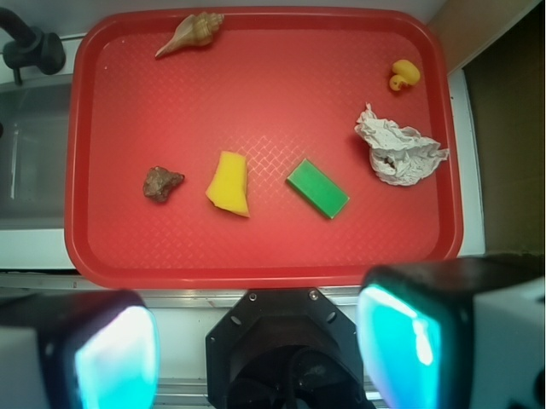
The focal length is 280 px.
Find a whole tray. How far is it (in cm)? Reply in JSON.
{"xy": [257, 256], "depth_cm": 28.7}
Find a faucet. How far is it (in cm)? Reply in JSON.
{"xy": [30, 47], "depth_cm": 27.3}
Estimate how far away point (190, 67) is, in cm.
30.3
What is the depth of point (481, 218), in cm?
30.1
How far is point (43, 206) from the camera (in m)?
0.297
